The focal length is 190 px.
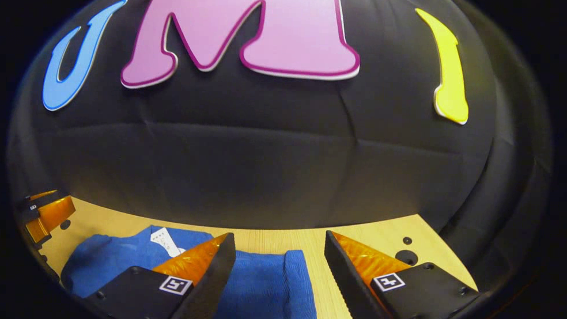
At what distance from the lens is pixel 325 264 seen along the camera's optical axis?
0.273 meters

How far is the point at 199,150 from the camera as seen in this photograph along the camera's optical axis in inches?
10.82

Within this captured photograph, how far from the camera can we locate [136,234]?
26.3cm

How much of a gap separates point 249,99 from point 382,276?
0.264 metres

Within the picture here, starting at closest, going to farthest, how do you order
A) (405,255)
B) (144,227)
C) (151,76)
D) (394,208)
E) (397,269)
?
(397,269)
(151,76)
(405,255)
(144,227)
(394,208)

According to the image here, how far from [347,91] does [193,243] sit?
0.397 m

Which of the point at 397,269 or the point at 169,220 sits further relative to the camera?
the point at 169,220

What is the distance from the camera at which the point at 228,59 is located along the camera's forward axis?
0.700 feet

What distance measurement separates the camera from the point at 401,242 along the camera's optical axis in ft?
1.023

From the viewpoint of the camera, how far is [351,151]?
296 mm

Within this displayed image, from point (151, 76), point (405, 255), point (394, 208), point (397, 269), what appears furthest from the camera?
point (394, 208)

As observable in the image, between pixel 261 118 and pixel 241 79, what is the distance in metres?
0.072

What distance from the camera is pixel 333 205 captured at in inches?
13.95

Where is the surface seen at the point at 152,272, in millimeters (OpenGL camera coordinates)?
(-70, -70, -61)

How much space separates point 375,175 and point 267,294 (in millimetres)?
306

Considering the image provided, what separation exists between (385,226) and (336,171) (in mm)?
233

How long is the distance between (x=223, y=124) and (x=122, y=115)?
0.679 ft

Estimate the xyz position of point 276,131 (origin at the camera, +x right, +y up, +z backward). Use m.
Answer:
(-0.010, 0.047, -0.271)

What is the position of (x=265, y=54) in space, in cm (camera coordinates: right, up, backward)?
(-2.3, 16.3, -21.3)

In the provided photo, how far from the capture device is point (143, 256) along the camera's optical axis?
0.216m

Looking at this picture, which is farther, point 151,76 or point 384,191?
point 384,191

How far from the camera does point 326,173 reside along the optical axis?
0.314 metres

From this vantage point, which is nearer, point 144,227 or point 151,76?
point 151,76
